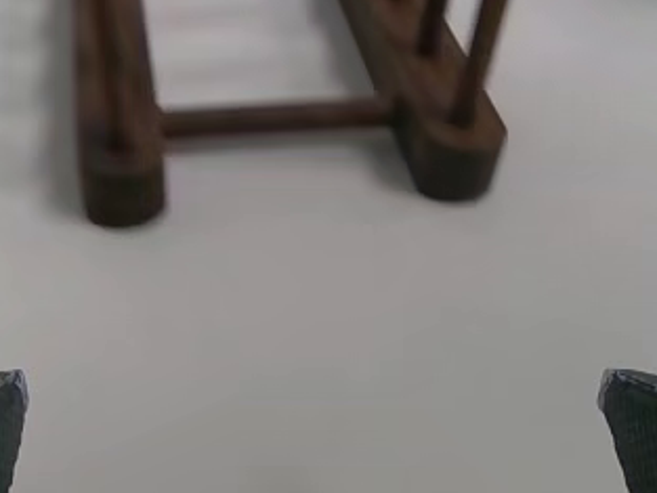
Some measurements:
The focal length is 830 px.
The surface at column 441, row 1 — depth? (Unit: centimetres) It's roughly 25.4 centimetres from the lens.
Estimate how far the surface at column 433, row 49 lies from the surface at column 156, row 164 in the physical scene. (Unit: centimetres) ~9.6 centimetres
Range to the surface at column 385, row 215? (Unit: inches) It's about 9.1 inches away.
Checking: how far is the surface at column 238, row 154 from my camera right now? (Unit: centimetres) Depth: 24.4 centimetres.
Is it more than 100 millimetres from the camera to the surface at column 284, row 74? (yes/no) Yes.
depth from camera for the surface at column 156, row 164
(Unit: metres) About 0.216 metres.
